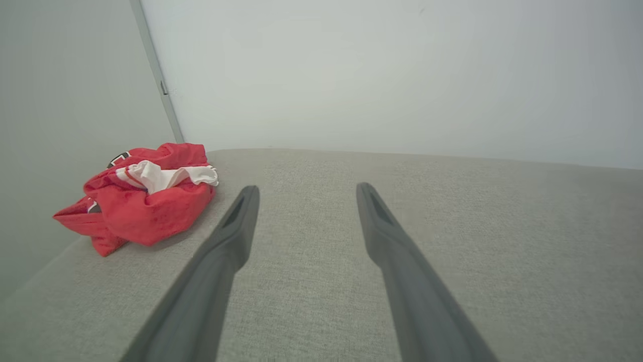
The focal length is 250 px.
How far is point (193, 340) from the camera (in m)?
0.054
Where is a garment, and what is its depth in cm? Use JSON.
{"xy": [140, 200], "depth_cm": 26.3}
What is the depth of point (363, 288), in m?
0.218
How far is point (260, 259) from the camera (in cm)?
25.2
